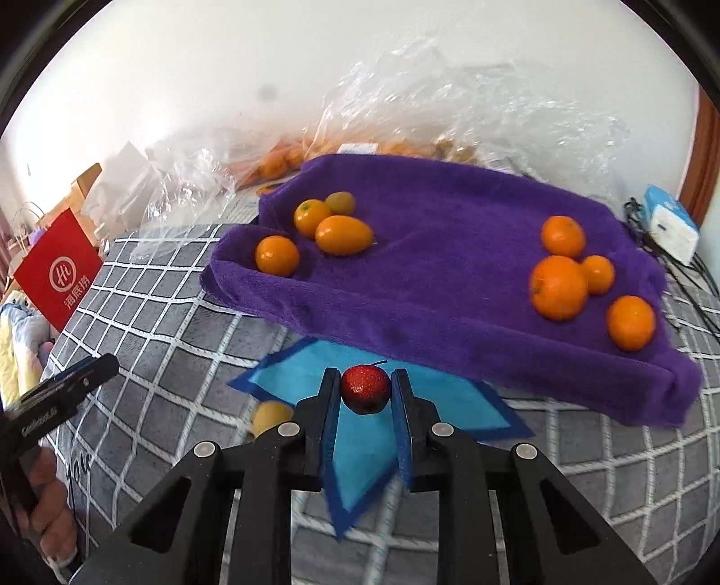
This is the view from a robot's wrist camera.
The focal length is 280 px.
depth of point 542,361 ... 11.4 cm.
the red fruit near 365,389 range from camera ... 10.6 cm.
distance from the purple towel near 450,252 to the red fruit near 365,389 ... 13.9 cm.
the purple towel near 450,252 camera range ... 20.4 cm.
